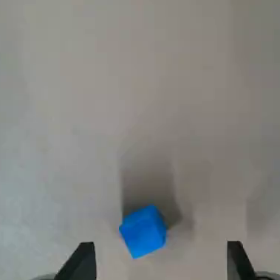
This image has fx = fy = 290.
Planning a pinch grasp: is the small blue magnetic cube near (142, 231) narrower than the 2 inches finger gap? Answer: Yes
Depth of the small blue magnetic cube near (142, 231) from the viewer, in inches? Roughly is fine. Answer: About 6 inches
